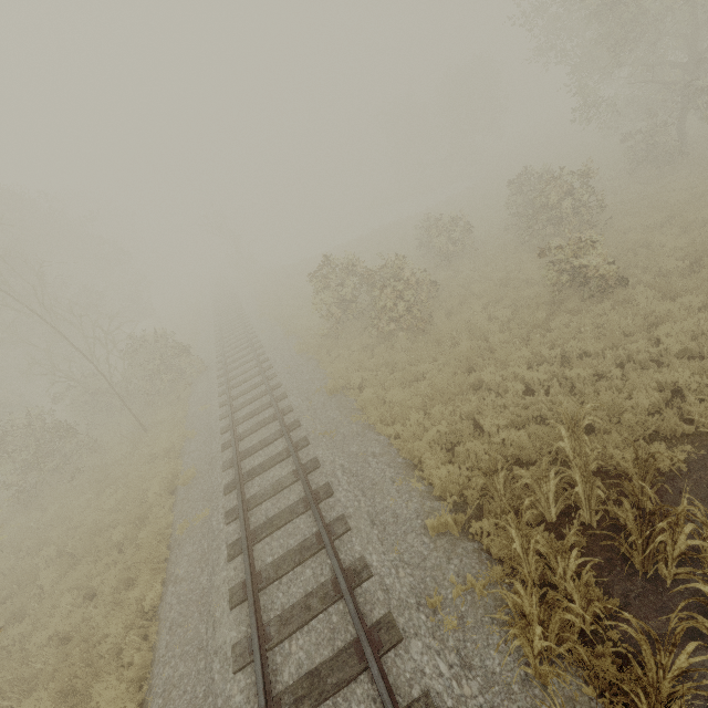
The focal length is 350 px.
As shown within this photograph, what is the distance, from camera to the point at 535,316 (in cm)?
1061

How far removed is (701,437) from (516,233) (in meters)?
14.4

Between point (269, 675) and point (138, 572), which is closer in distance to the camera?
point (269, 675)

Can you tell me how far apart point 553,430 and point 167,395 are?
17.7 m

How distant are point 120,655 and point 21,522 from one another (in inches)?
347

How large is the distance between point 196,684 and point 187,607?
1.47 meters

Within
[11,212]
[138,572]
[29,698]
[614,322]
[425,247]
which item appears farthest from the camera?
[11,212]

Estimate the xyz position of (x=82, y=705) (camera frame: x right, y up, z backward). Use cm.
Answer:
(-488, -631, -636)

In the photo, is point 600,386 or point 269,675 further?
point 600,386

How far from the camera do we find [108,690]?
6195mm

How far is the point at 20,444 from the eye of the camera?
45.1ft

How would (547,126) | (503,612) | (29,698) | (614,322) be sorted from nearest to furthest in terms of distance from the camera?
(503,612), (29,698), (614,322), (547,126)

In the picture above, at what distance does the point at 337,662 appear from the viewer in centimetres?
493

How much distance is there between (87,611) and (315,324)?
529 inches

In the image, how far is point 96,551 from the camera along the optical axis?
31.1 feet

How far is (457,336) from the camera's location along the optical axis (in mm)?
12070

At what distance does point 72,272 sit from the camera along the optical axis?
30094 millimetres

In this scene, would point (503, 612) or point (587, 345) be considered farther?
point (587, 345)

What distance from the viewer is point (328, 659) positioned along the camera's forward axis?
197 inches

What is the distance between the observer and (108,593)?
8.09 metres

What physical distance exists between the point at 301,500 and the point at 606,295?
34.1ft

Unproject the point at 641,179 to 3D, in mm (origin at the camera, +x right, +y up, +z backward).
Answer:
(14153, 8590, -17453)

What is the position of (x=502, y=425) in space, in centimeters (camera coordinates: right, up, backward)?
(348, -167, -829)
